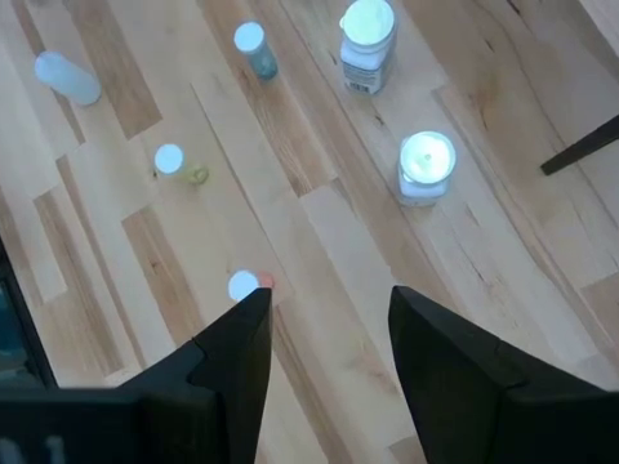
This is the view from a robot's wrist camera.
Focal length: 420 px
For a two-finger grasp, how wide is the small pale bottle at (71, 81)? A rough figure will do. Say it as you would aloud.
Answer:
Three centimetres
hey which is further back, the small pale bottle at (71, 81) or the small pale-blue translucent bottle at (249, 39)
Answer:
The small pale bottle
